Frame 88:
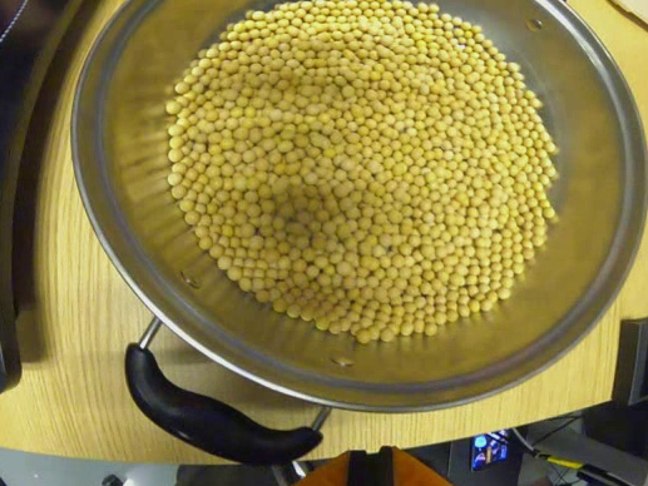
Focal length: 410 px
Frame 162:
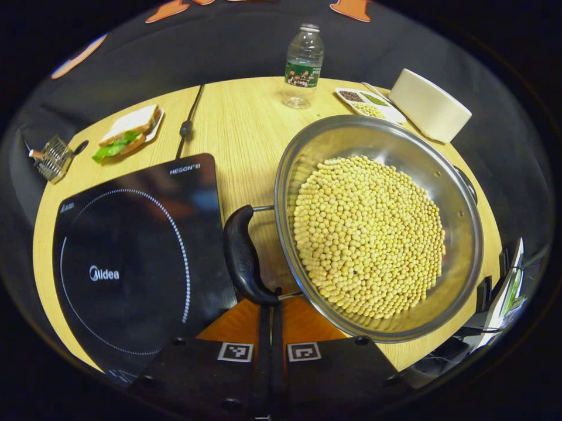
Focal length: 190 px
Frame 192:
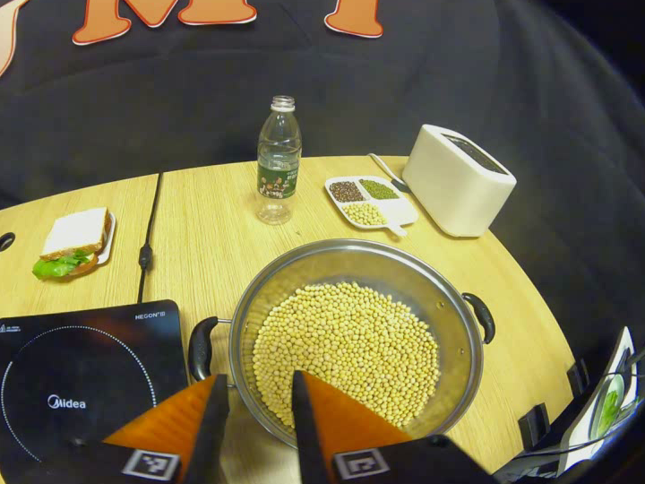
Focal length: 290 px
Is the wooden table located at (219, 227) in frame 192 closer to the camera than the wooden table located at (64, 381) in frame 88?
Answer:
no
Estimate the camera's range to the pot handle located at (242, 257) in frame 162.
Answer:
approximately 120 mm
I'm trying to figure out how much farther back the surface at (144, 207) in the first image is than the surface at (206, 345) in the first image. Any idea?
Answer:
approximately 31 mm
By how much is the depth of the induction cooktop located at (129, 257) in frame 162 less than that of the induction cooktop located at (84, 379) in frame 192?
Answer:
50 mm
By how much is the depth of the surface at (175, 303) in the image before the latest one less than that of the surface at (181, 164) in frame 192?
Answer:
448 mm
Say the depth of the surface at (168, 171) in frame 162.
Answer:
approximately 163 mm
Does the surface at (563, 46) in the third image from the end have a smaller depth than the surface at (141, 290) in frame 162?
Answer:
no
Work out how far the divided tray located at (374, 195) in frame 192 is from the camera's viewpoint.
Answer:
approximately 549 mm
